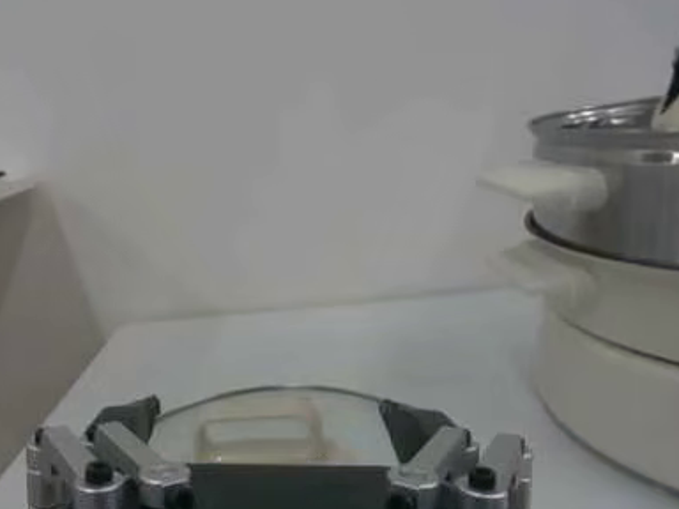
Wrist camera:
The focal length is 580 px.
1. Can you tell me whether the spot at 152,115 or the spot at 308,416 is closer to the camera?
spot at 308,416
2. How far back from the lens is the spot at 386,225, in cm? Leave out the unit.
71.9
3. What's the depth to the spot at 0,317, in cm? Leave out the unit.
72.5
